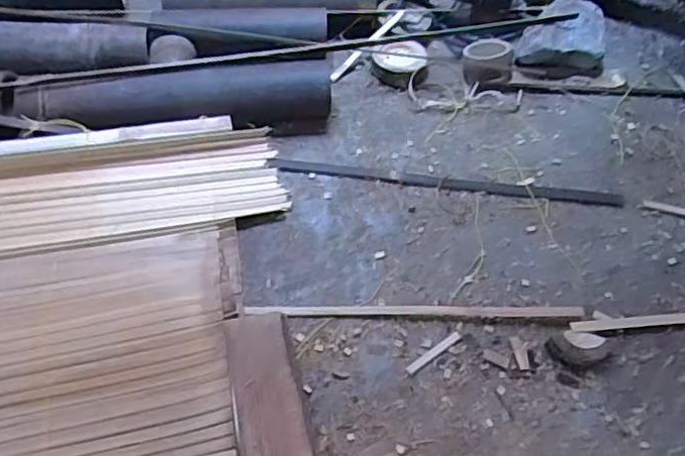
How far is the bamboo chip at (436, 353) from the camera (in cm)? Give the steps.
Edge pixels: (406, 373), (460, 334)
Physical span ≈ 7.2 cm
Span in the image = sqrt((460 - 406)^2 + (373 - 334)^2) = 67 px
Focal length ≈ 630 px
Depth = focal length * physical span / span in the image = 630 * 7.2 / 67 = 67.7 cm
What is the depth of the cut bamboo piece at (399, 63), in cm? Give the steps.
Edge pixels: (371, 65), (427, 65)
Physical span ≈ 8.1 cm
Span in the image = 427 - 371 = 56 px
Depth = focal length * physical span / span in the image = 630 * 8.1 / 56 = 91.1 cm
